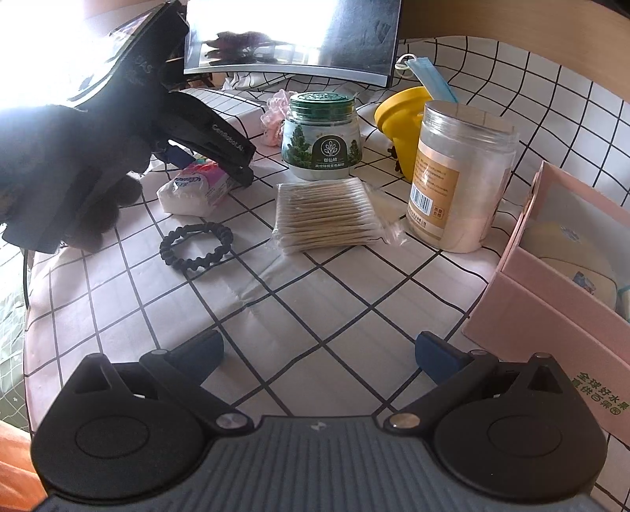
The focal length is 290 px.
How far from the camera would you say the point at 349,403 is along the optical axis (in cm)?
14.5

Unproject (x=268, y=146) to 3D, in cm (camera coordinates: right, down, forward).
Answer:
(-6.8, -17.0, 34.9)

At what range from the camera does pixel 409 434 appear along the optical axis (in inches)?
2.21

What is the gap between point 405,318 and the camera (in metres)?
0.182

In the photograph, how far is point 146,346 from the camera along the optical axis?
168mm

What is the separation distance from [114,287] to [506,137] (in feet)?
1.014

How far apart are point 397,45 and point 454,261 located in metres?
0.254

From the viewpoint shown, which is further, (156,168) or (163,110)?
(156,168)

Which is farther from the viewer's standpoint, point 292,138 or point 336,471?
point 292,138

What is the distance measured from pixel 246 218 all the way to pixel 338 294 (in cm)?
11.5

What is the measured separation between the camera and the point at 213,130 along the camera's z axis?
0.178 m

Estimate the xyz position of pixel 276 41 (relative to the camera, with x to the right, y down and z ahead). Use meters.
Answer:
(-0.072, -0.377, 0.357)

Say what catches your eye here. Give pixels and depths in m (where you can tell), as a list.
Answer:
- pack (196, 189): 0.238 m
- green-lidded jar (321, 138): 0.256 m
- black hair tie (196, 245)
- clear jar (460, 177)
- open pink box (551, 299)
- blue face mask (428, 75): 0.222 m

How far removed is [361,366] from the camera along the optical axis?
0.160 m

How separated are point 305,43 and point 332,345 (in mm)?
399

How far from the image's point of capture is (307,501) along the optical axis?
0.129 ft

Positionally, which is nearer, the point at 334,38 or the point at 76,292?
the point at 76,292

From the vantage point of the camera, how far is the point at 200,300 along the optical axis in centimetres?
19.3
